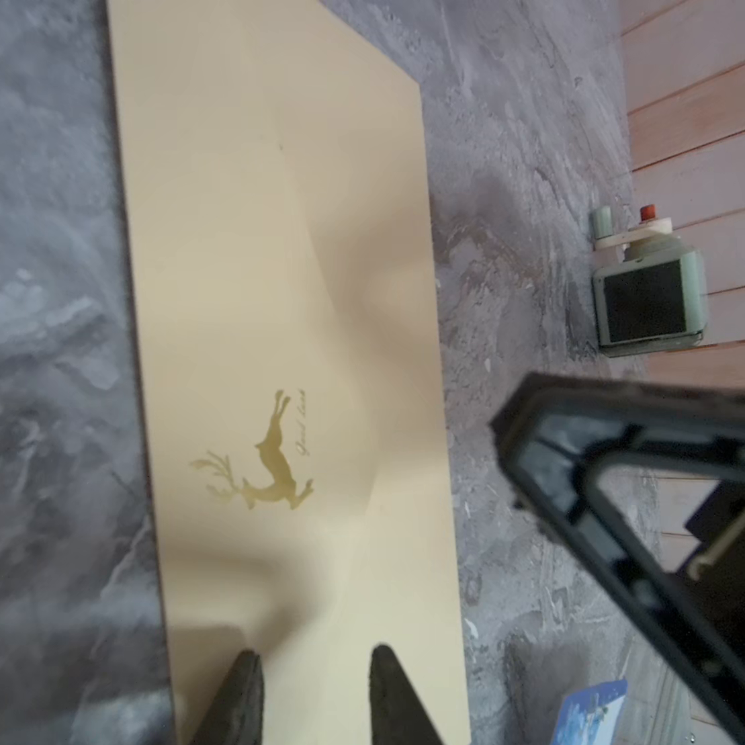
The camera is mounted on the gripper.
Give the up/down error between the gripper's forward axis and the gold deer located at column 278, row 471, measured in the wrist camera view. Use m. Tell me briefly. 0.029 meters up in the wrist view.
How far from the camera would you say the gold deer located at column 278, row 471 is (m)? Tell me briefly. 0.105 meters or so.
Left/right offset of the gold deer located at column 278, row 471 with respect to the end effector (m)? Tell me briefly. Roughly 0.009 meters to the left for the gold deer located at column 278, row 471.
